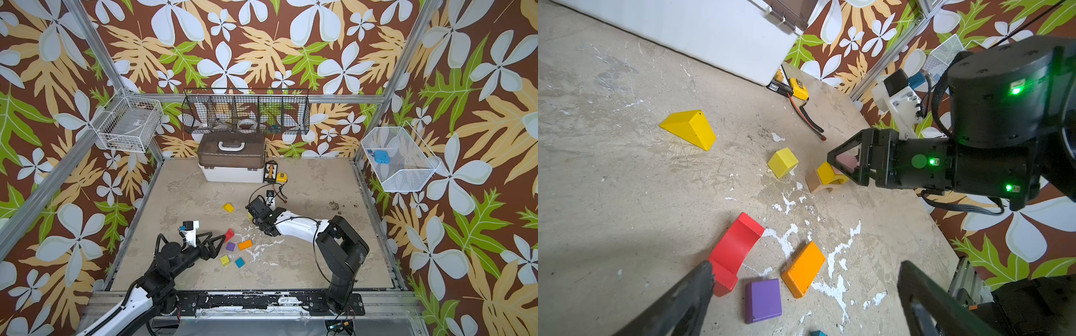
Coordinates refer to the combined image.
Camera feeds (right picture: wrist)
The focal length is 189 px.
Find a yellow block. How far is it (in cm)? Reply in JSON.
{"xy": [826, 173], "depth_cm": 30.2}
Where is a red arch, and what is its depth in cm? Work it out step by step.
Pixel: (733, 249)
Edge pixels: (715, 246), (744, 261)
Span in pixels = √((744 − 715)² + (261 − 246)²) = 33 px
True span ≈ 3.0 cm
Distance = focal length × true span ÷ span in pixels = 189 × 3.0 ÷ 33 = 17.2 cm
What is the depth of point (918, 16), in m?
0.71
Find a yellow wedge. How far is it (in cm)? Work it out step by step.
Pixel: (689, 130)
Edge pixels: (683, 139), (698, 109)
Span in pixels = √((698 − 683)² + (139 − 109)²) = 34 px
True span ≈ 3.9 cm
Distance = focal length × true span ÷ span in pixels = 189 × 3.9 ÷ 34 = 21.7 cm
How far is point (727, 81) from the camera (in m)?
0.35
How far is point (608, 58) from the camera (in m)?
0.23
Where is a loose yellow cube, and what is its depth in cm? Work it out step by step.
Pixel: (783, 163)
Edge pixels: (771, 171), (792, 153)
Span in pixels = √((792 − 771)² + (171 − 153)²) = 28 px
True span ≈ 4.1 cm
Distance = focal length × true span ÷ span in pixels = 189 × 4.1 ÷ 28 = 27.7 cm
